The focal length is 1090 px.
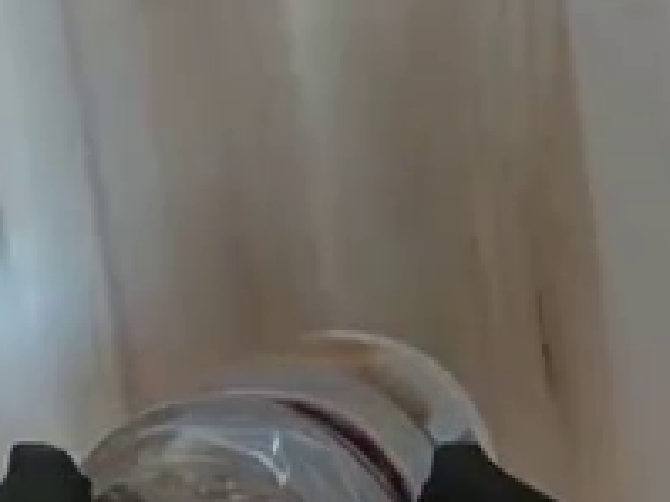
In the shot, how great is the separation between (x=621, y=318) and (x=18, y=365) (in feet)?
0.320

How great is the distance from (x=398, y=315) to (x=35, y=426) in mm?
61

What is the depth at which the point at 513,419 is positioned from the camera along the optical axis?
18.3 cm

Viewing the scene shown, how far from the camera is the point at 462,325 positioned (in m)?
0.181

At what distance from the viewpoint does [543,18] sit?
0.185 meters

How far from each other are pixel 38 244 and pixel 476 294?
0.232ft

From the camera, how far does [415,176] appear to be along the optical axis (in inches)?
7.11

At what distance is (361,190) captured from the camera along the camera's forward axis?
0.179 m

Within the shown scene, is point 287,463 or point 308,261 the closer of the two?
point 287,463

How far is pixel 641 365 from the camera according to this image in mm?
186

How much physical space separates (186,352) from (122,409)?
0.54 inches

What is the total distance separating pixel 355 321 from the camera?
17.8 centimetres

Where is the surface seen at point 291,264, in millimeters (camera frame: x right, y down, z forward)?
(-8, 2, 177)

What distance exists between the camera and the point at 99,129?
172 mm

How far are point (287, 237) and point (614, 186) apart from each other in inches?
2.10

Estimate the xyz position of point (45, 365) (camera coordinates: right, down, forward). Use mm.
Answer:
(-46, 18, 169)

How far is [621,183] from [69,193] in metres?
0.089

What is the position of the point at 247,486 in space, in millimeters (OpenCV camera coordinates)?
(-8, 22, 102)

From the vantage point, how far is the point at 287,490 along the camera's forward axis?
101mm

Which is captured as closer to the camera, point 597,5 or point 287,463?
point 287,463
